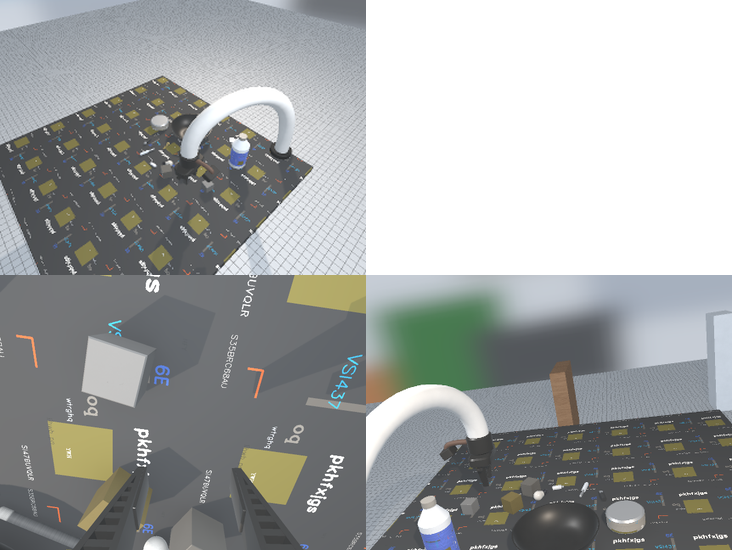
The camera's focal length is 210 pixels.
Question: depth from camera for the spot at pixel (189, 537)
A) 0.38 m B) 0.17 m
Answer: B)

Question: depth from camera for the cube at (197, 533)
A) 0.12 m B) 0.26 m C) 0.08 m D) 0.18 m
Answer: D)

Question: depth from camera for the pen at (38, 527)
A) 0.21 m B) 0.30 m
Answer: A)

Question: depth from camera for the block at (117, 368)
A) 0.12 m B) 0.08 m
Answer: A)

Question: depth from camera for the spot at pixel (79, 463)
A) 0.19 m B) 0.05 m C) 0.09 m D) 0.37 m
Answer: A)

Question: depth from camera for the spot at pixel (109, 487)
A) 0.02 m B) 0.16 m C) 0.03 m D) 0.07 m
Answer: B)

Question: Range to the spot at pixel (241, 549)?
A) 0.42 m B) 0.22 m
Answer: B)

